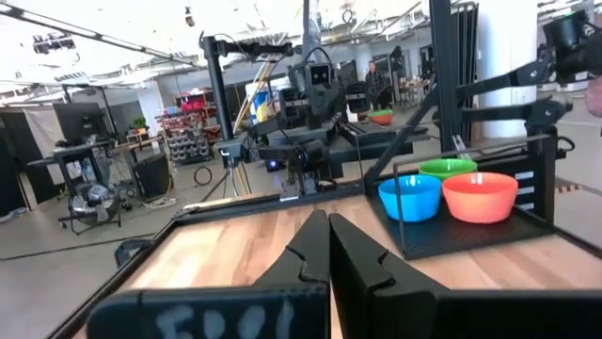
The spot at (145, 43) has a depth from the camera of thirteen feet.
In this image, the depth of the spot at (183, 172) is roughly fifteen feet.
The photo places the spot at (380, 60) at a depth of thirteen feet.
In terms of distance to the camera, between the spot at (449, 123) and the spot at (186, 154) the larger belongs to the spot at (186, 154).
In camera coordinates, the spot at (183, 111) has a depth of fourteen feet.
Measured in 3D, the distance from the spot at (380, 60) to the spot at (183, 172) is eleven feet.
